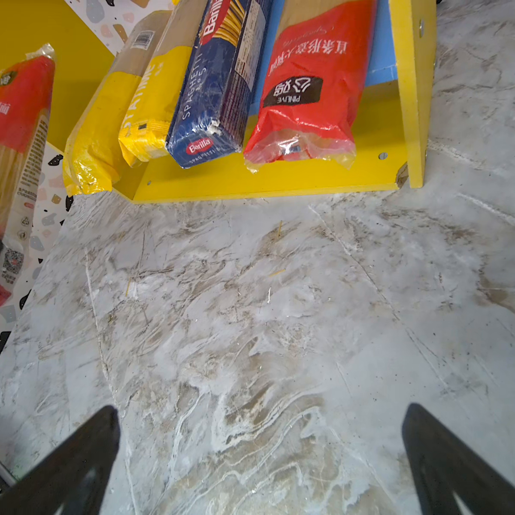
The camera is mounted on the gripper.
how far sideways is the red-ended spaghetti pack at pixel (315, 81) from the tool tip
(in metres) Number only. Count right as positive. 0.037
The Barilla pack at pixel (206, 136), left of the hand or right of it? left
Tell me how far the end effector's fingertips are from the yellow-ended pack at pixel (146, 125). (in metres) Number only. 0.273
I want to know the distance between the gripper fingertips and the blue board at pixel (383, 58). (in metres) Number only. 0.236
From the hand camera, give the red-ended spaghetti pack at pixel (315, 81)'s vertical offset from the gripper centerline. (in metres) Number only. Count down as positive. -0.097
